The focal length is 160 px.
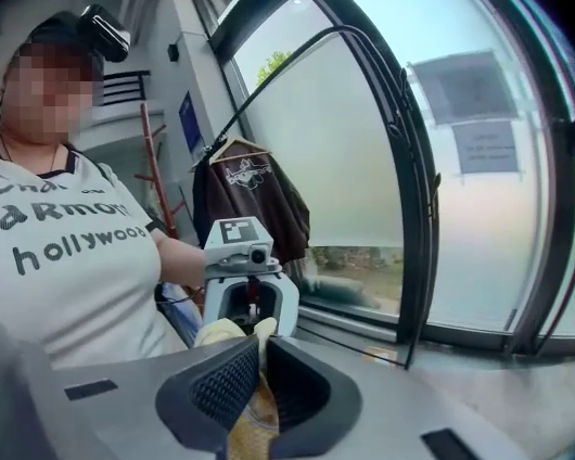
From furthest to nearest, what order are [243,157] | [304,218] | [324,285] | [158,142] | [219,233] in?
[158,142], [324,285], [304,218], [243,157], [219,233]

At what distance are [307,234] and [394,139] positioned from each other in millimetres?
710

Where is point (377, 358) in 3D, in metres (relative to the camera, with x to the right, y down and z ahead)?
(0.519, 0.677, 0.692)

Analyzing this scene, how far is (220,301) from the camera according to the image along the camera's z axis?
155 millimetres

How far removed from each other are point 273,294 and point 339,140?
96.5cm

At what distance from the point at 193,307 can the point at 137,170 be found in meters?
3.491

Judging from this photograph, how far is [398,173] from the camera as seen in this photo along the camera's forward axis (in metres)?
0.690

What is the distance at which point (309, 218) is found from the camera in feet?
3.895

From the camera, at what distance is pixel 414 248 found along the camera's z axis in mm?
730

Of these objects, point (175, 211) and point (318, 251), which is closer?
point (175, 211)

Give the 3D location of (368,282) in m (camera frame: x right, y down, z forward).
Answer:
(0.562, 0.345, 1.049)

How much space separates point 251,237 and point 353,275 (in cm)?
108.1

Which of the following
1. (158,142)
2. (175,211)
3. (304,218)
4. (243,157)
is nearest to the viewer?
(175,211)

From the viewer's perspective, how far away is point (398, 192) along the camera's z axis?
2.538 feet

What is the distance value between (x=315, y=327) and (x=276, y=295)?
1.264 meters

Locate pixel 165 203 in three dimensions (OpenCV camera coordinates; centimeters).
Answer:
(-51.8, -13.1, 59.8)

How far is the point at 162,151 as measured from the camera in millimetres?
1936

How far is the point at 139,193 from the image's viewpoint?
119.16 inches

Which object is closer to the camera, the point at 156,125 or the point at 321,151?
the point at 321,151

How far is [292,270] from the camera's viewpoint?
1406 millimetres

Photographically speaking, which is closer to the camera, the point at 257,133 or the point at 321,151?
the point at 321,151

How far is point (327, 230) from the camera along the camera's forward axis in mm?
1130

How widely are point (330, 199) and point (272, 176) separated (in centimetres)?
38.1
